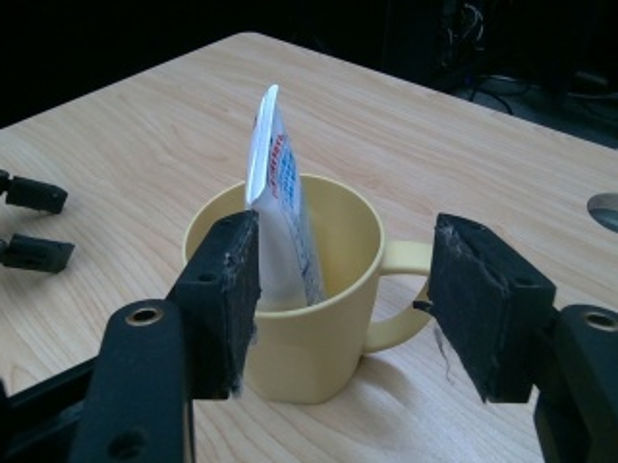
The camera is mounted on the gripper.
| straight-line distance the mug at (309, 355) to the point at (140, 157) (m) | 0.309 |
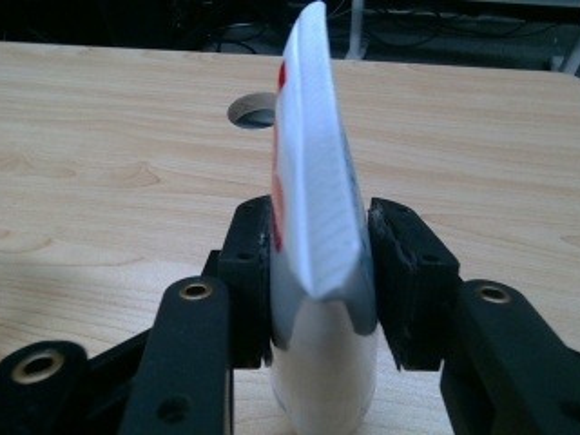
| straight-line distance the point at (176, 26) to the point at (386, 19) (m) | 0.902 |
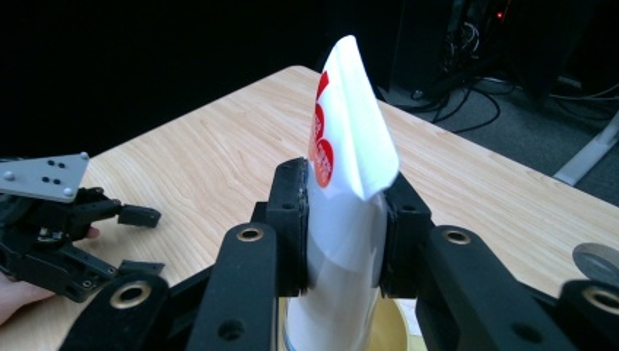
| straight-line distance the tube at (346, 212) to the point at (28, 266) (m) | 0.289 |
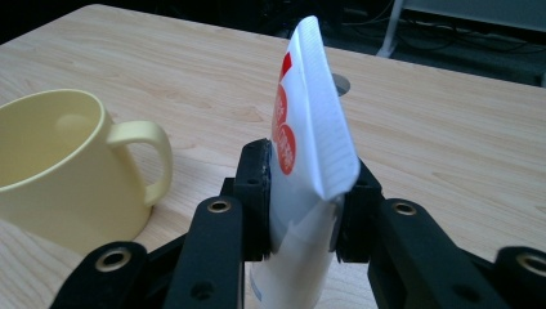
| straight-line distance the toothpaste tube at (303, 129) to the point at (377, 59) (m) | 0.340 |
